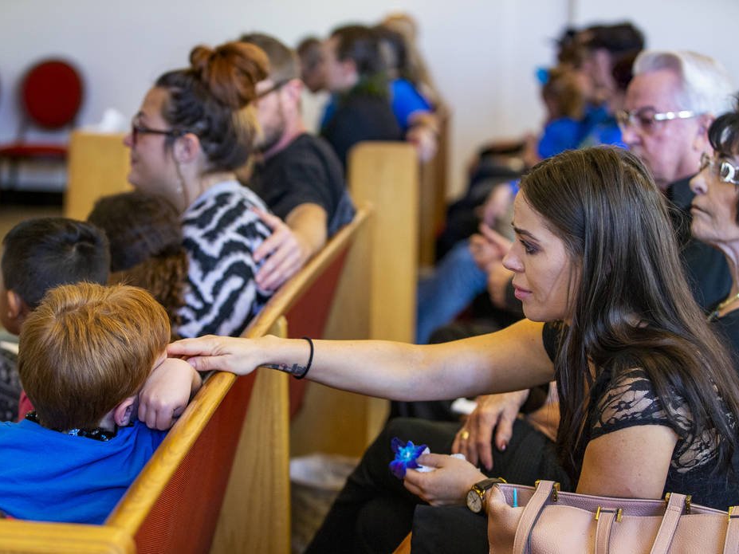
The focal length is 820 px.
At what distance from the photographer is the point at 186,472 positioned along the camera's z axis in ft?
3.70

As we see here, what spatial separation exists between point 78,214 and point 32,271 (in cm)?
184

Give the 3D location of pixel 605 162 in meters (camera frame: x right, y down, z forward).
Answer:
(0.37, -0.18, 1.28)

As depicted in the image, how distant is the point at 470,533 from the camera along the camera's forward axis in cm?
129

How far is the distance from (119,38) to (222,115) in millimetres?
6017

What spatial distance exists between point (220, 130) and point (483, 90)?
5.96 meters

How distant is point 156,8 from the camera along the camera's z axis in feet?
24.5

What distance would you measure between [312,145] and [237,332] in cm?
99

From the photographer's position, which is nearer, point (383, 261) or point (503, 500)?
point (503, 500)

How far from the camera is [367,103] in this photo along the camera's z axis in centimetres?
406

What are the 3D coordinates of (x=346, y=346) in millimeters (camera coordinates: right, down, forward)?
(-43, 128, 1522)

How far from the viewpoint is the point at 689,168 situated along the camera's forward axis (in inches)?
87.2

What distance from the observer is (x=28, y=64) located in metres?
7.46

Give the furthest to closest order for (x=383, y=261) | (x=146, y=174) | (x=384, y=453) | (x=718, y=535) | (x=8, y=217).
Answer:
(x=8, y=217) > (x=383, y=261) > (x=146, y=174) > (x=384, y=453) > (x=718, y=535)

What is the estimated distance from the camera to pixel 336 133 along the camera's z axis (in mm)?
4021

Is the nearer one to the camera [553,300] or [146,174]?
[553,300]

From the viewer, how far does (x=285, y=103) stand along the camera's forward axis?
265 cm

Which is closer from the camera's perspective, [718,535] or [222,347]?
[718,535]

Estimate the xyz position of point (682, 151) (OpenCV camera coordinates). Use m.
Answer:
(0.83, -0.33, 2.21)

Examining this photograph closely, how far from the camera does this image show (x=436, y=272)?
414 centimetres

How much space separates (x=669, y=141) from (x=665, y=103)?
102 millimetres

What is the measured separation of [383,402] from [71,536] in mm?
2695

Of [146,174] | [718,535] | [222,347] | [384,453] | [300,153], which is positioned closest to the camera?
[718,535]
